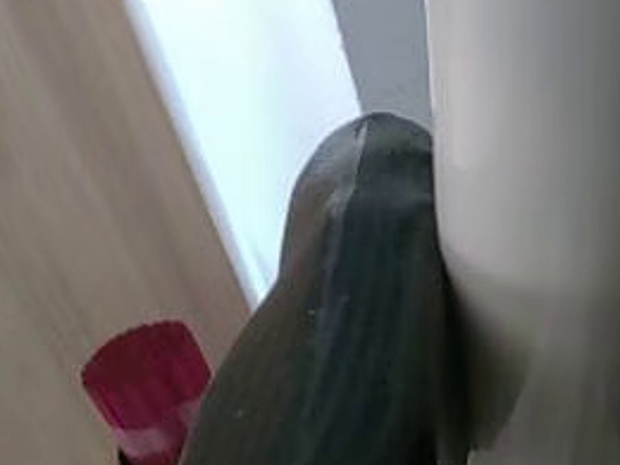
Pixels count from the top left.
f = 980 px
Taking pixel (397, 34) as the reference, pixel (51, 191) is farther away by 0.491 metres.
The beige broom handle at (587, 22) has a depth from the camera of 0.055 metres.
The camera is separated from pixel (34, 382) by 0.952 metres.
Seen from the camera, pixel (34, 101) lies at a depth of 0.819 metres.
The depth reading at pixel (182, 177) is 0.910 metres.
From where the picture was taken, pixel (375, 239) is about 0.069 metres away.
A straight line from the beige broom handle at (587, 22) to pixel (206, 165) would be 0.795 metres long.
